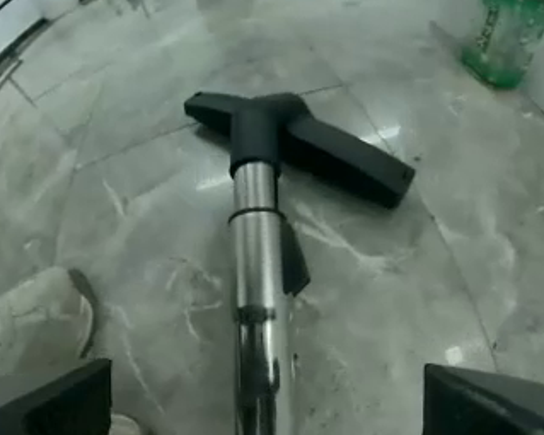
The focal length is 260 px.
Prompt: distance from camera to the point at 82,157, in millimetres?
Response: 350 millimetres

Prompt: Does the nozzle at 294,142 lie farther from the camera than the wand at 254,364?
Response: yep

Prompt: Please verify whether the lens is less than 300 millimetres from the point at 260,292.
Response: yep

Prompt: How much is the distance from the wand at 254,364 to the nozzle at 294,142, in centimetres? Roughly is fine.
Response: 18 centimetres

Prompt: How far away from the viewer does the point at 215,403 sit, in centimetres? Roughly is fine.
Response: 16 centimetres

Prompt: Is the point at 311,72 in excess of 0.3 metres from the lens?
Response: yep

